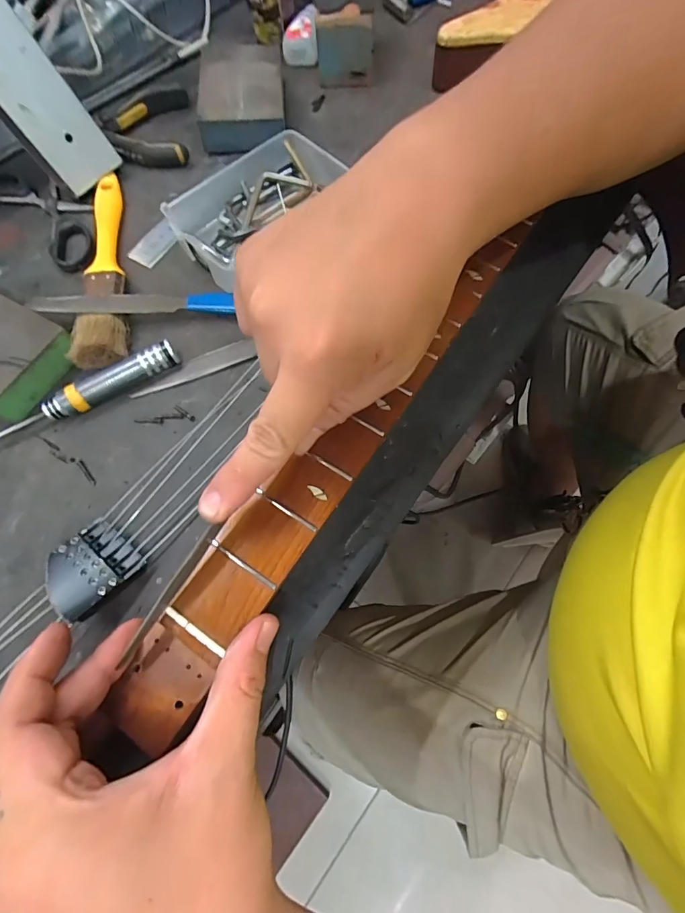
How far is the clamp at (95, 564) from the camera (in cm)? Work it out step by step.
Edge pixels: (51, 608), (130, 541)
True size across the line of sight: about 5.7 cm
Size in pixels = sqrt((130 - 51)^2 + (608 - 541)^2) = 104 px
Focal length: about 430 px
Depth = focal length * true size / size in pixels = 430 * 5.7 / 104 = 23.6 cm
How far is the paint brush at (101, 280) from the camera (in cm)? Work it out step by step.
Edge pixels: (116, 177), (85, 371)
True size across the line of sight: about 14.7 cm
Size in pixels = sqrt((116 - 85)^2 + (371 - 177)^2) = 196 px
Depth = focal length * true size / size in pixels = 430 * 14.7 / 196 = 32.2 cm
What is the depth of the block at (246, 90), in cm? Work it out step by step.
Edge pixels: (236, 41), (236, 153)
True size across the line of sight: about 9.7 cm
Size in pixels = 153 - 41 = 112 px
Depth = focal length * true size / size in pixels = 430 * 9.7 / 112 = 37.2 cm
